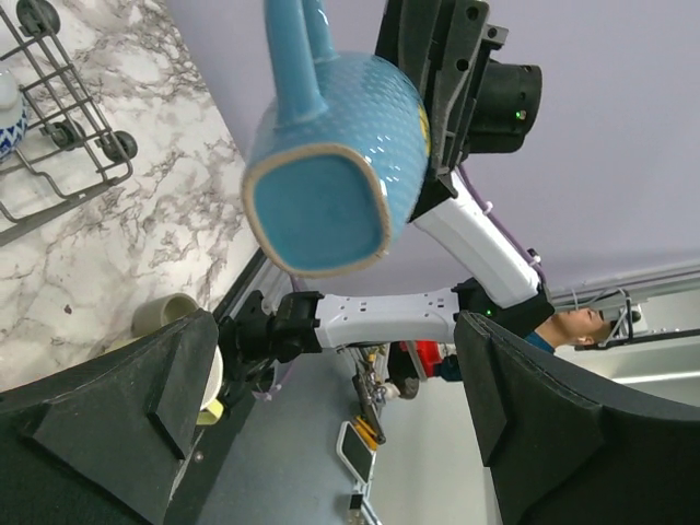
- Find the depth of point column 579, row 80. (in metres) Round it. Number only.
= 0.65
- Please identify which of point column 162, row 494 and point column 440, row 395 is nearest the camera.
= point column 162, row 494
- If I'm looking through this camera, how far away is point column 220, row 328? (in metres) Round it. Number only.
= 0.63
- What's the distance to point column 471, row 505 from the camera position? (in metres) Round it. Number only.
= 2.32
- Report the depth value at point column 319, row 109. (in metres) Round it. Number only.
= 0.14
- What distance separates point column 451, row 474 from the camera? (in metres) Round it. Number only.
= 2.46
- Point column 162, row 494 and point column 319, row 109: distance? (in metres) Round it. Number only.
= 0.12
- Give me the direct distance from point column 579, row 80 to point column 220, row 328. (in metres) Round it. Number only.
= 0.66
